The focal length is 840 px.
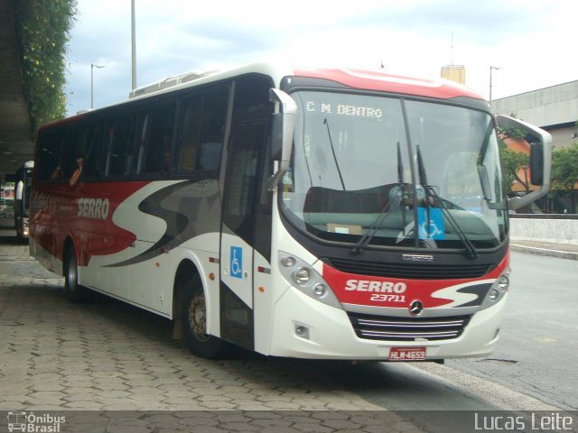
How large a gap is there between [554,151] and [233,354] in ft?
208

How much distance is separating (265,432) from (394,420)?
107cm

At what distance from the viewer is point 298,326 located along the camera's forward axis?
23.2ft

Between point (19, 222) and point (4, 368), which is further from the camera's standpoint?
point (19, 222)

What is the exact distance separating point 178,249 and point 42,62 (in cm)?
1350

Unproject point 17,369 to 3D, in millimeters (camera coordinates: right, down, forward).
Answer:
(-2534, 1429, 7875)

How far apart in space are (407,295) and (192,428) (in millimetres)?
2271

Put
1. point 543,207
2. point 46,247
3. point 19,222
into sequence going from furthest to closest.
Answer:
point 543,207 > point 19,222 > point 46,247

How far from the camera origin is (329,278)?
23.1 ft

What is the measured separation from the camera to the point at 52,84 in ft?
77.1

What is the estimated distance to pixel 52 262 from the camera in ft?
49.2

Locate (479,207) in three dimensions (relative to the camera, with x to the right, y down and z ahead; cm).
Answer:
(174, -9, 773)

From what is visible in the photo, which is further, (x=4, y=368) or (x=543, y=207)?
(x=543, y=207)

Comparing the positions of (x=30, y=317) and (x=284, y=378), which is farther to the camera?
(x=30, y=317)

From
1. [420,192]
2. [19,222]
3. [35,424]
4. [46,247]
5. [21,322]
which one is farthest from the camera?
[19,222]

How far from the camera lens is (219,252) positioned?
27.1 ft

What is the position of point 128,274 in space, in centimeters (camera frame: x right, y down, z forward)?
(-209, 76, 1098)

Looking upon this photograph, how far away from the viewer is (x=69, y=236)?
13.9 meters

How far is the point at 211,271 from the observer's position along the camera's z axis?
27.7 ft

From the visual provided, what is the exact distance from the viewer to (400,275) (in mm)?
7207

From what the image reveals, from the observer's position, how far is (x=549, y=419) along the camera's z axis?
6.84m

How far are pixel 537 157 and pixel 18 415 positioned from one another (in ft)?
17.0

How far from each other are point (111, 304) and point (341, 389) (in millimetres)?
7177
